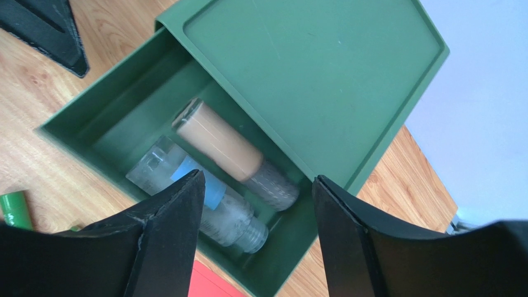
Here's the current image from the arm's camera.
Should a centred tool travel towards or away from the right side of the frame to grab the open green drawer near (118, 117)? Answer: away from
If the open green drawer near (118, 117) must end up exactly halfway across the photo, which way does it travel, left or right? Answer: right
